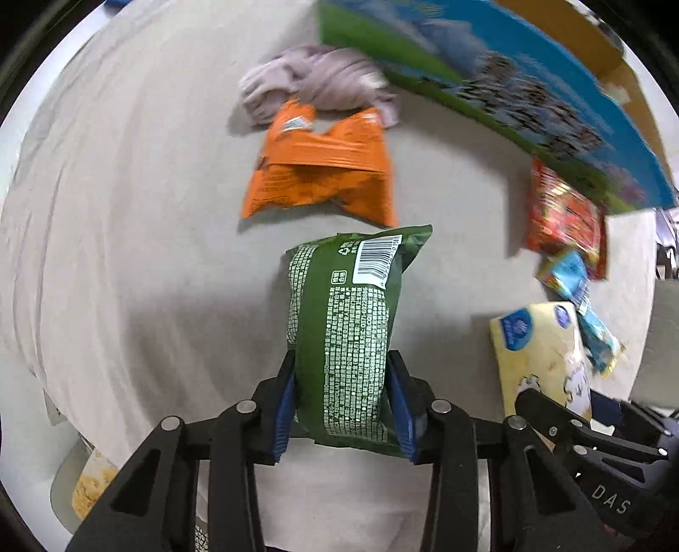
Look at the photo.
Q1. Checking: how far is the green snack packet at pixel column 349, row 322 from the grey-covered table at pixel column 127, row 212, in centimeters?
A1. 18.7

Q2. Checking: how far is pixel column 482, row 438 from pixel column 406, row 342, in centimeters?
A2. 8.2

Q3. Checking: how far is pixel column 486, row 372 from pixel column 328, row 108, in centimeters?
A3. 19.9

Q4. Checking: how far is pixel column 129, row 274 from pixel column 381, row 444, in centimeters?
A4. 19.4

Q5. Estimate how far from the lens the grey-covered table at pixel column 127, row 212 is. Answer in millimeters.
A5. 142

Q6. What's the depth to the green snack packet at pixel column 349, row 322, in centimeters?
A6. 9.7

